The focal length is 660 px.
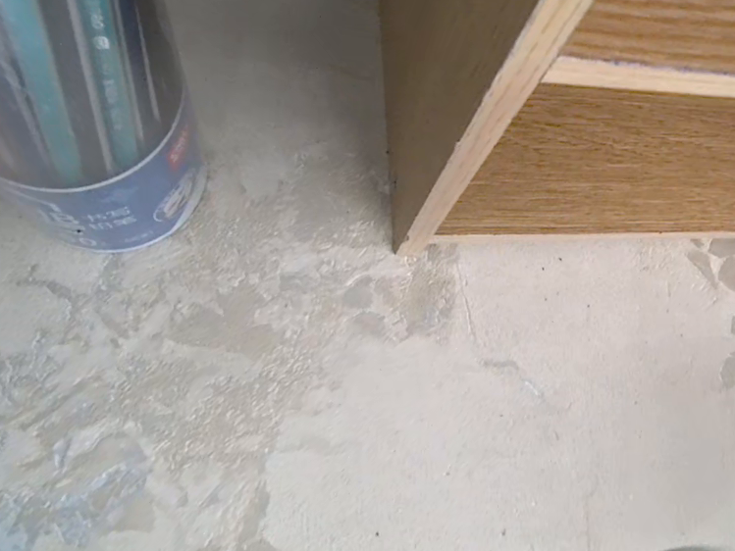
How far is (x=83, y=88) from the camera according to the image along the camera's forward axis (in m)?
0.188

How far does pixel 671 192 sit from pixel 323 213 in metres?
0.169

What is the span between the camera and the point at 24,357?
0.290m

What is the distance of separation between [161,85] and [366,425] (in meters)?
0.146

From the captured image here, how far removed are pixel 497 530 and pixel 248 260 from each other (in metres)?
0.152

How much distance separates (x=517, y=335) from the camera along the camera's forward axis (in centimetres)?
30.6

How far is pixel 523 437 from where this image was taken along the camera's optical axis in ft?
0.972

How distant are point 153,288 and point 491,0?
19.1cm

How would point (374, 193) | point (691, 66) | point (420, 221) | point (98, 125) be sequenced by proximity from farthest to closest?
point (374, 193), point (420, 221), point (98, 125), point (691, 66)

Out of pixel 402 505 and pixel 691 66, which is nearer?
pixel 691 66

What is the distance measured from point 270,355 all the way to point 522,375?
109 millimetres

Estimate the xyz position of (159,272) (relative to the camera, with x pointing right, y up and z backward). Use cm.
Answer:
(-7.6, 0.2, -30.0)

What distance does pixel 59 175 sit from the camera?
8.84 inches

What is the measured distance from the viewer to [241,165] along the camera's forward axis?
0.312 meters

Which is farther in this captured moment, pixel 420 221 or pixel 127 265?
pixel 127 265

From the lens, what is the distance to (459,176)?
0.215 meters

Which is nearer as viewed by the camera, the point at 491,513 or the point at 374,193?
the point at 491,513

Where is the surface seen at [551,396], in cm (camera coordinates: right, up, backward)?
(8.6, -5.4, -30.1)

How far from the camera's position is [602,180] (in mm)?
303

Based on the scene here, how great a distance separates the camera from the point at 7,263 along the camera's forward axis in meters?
0.297

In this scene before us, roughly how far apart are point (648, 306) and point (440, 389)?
11.5 cm

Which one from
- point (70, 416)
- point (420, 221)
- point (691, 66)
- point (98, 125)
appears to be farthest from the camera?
point (70, 416)

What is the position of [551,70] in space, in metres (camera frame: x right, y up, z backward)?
(0.043, 0.046, -0.150)
